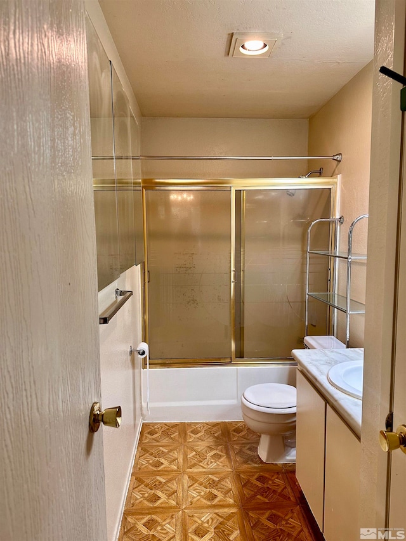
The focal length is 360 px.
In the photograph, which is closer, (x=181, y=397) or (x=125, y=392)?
(x=125, y=392)

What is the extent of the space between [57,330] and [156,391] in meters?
2.44

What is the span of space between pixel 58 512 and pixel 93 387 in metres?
0.28

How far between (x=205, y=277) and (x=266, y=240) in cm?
58

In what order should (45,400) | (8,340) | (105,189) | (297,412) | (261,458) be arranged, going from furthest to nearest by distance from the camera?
(261,458), (297,412), (105,189), (45,400), (8,340)

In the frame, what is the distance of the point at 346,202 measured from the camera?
98.0 inches

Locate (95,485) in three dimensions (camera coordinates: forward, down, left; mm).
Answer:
(837, 502, 251)

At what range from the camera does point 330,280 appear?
2.75 m

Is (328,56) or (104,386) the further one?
(328,56)

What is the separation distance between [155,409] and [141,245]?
4.51 feet

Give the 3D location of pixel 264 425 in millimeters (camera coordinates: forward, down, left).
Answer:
(2230, 967, -381)

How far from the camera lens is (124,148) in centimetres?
157

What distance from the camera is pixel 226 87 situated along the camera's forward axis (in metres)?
2.45

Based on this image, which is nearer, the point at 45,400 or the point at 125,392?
the point at 45,400

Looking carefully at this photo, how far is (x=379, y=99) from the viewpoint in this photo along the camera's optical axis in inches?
35.8

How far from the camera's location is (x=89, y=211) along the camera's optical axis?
81cm

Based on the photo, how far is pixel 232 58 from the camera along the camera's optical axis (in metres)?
2.02

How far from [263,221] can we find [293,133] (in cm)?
92

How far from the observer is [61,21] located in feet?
2.14

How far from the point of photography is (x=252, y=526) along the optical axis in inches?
69.8

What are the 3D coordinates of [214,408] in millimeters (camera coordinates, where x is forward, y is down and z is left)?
(2871, 1107, -94)

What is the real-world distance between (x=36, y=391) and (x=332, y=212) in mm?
2537

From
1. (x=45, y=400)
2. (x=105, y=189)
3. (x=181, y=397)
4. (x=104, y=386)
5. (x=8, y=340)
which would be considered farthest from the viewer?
(x=181, y=397)
